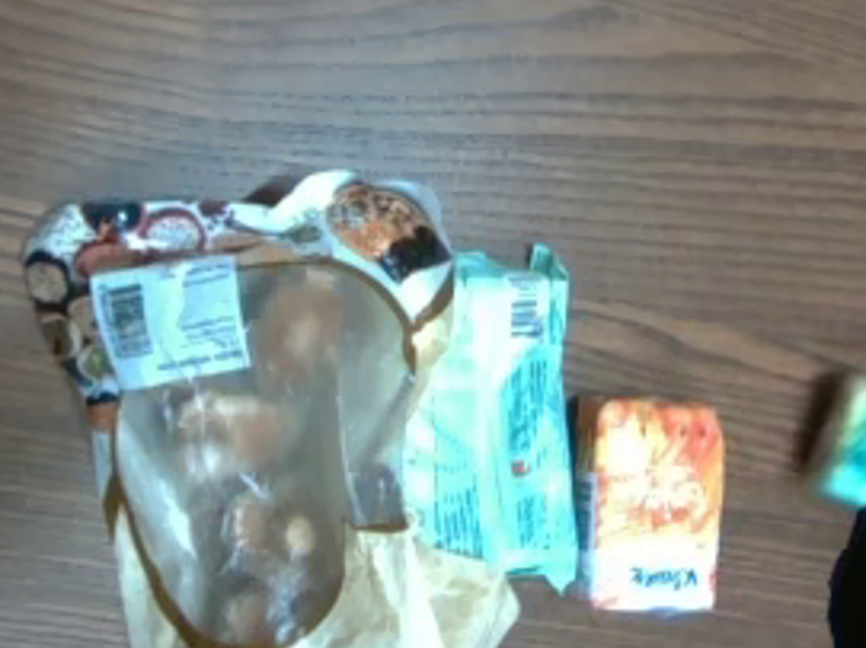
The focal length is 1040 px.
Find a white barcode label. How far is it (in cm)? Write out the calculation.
Pixel: (164, 308)
Endpoints: (100, 334), (240, 313)
Span in the image = √((240 − 100)² + (334 − 313)²) = 142 px
Real span ≈ 4.8 cm
Depth = focal length × real span / span in the image = 1040 × 4.8 / 142 = 35.2 cm
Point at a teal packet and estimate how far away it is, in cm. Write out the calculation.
Pixel: (484, 438)
Endpoints: (481, 255), (492, 562)
Span in the image = √((492 − 481)² + (562 − 255)²) = 307 px
Real span ≈ 10.8 cm
Depth = focal length × real span / span in the image = 1040 × 10.8 / 307 = 36.6 cm
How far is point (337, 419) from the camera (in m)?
0.34
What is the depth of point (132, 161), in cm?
37.3
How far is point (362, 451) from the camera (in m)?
0.35
